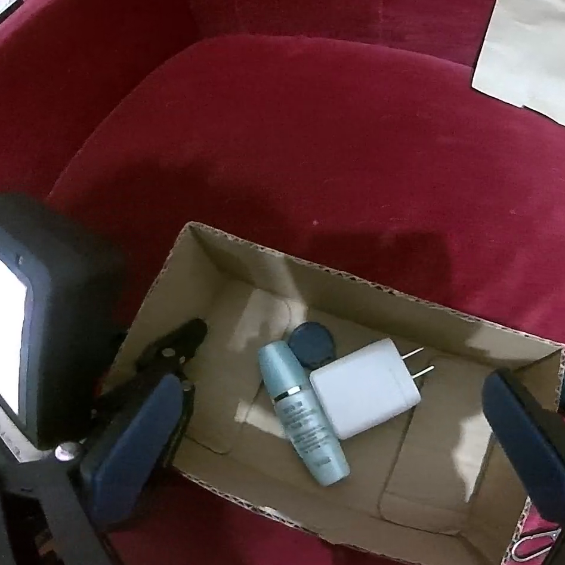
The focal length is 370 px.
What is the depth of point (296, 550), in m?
0.174
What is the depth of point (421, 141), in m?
0.287
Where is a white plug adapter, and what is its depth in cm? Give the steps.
Pixel: (369, 386)
Edges: (322, 408), (407, 368)
Apparent span = √((407 − 322)² + (408 − 368)²) = 94 px
Actual span ≈ 5.1 cm
Depth = focal length × actual span / apparent span = 370 × 5.1 / 94 = 20.1 cm
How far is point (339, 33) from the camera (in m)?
0.370
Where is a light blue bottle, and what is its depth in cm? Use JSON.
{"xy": [299, 410], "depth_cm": 18.8}
